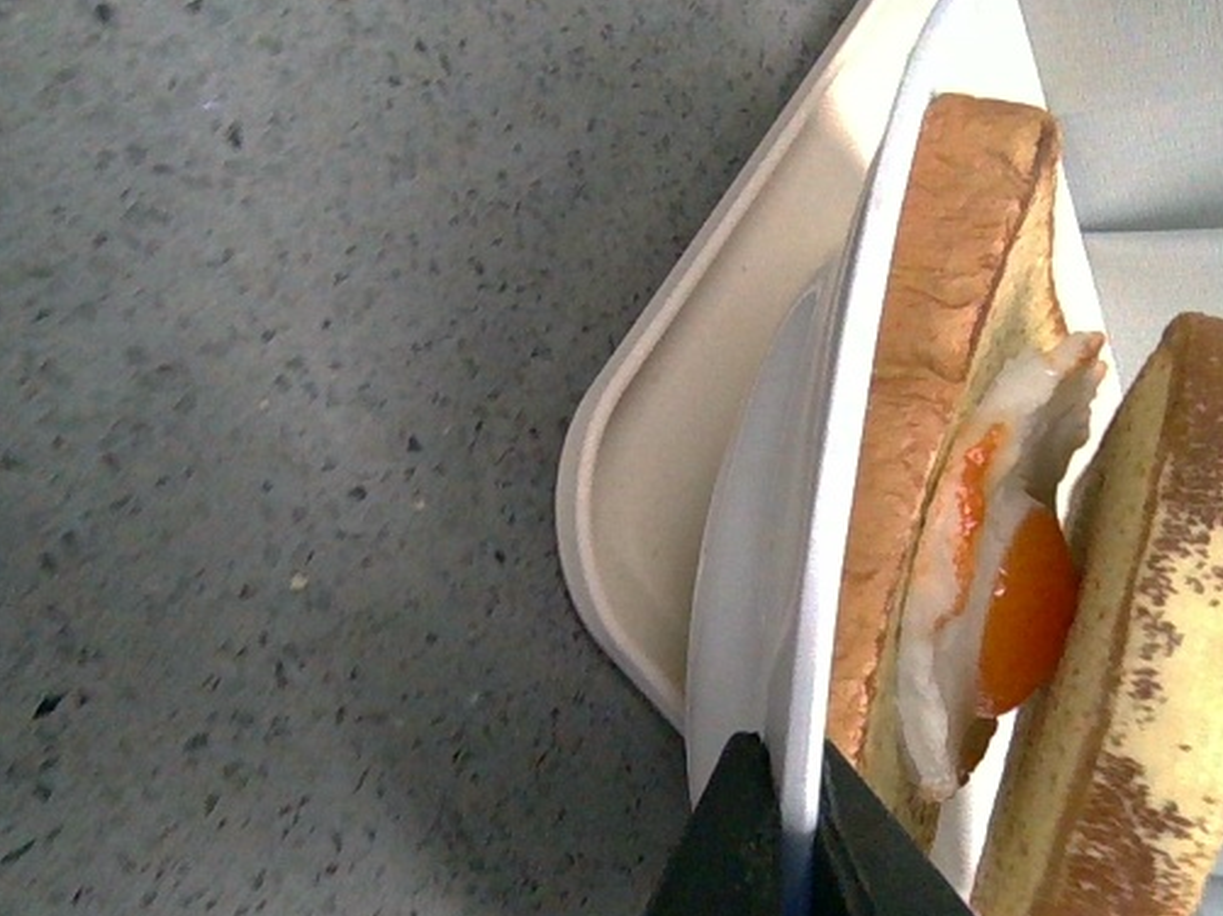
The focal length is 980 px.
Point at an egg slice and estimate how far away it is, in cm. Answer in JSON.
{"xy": [992, 581], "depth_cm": 13.9}
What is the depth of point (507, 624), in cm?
16.8
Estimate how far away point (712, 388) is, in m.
0.21
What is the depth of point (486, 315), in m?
0.16
